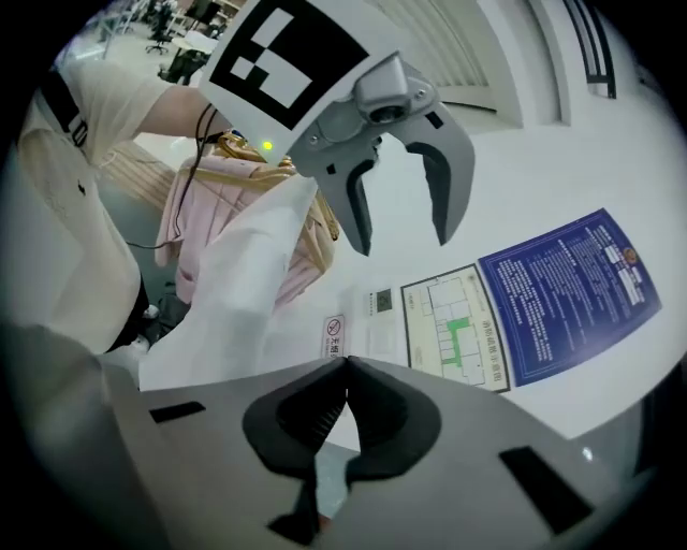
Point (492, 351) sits 0.248 m from the camera.
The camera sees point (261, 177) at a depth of 0.263 m.
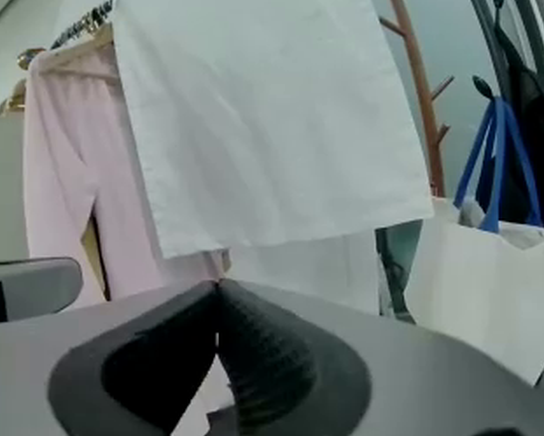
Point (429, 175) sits 0.680 m from the camera.
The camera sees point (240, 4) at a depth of 0.371 m.
